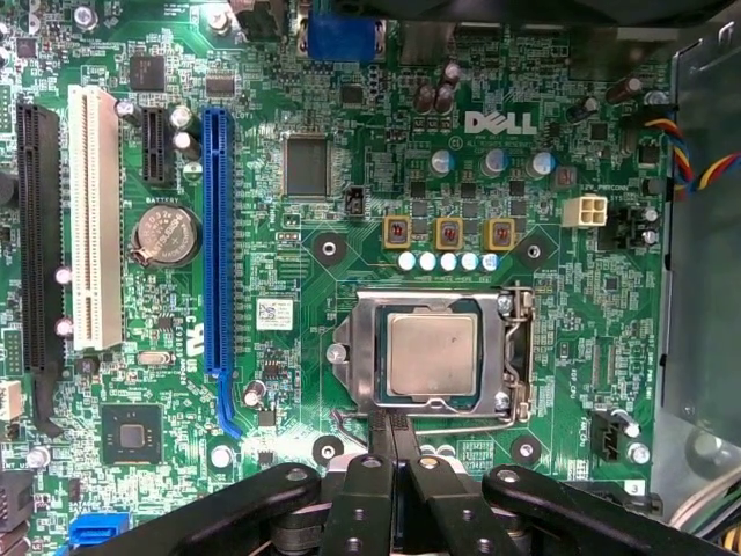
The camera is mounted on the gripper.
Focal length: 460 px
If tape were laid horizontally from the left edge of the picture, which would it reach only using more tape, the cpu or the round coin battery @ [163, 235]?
The cpu.
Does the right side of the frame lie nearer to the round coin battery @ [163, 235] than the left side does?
No.
